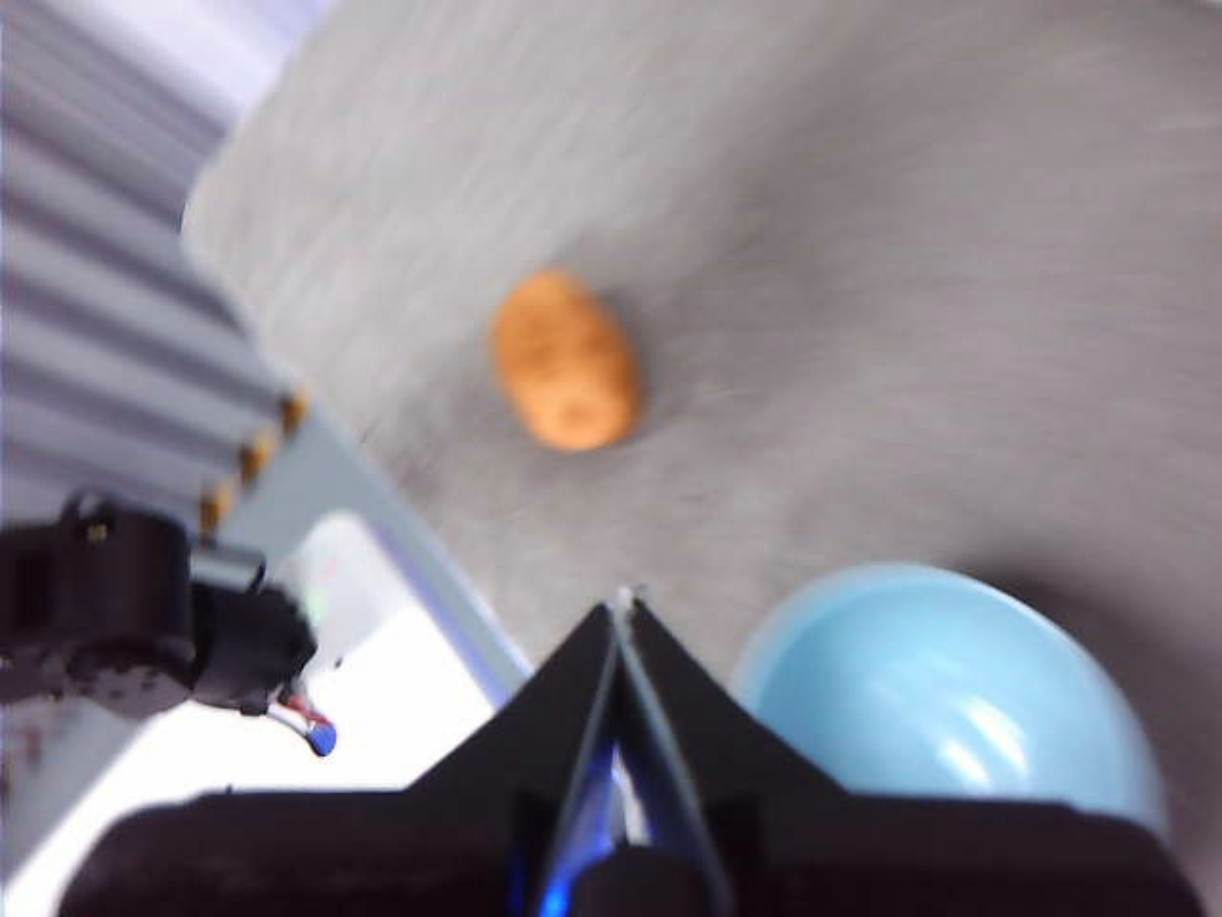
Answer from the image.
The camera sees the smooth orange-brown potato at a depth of 38.5 cm.
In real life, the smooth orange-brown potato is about 8.9 cm long.
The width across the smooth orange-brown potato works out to 6.1 cm.
